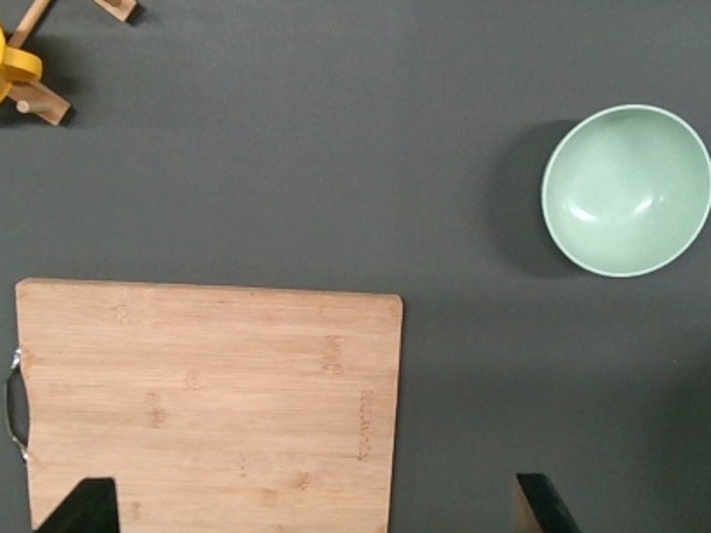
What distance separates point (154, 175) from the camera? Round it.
0.57 metres

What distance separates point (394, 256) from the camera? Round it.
0.58 metres

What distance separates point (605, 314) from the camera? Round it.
0.60 metres

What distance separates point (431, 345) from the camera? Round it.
0.60 metres

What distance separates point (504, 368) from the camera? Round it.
0.61 metres

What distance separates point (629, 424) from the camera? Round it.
0.62 metres

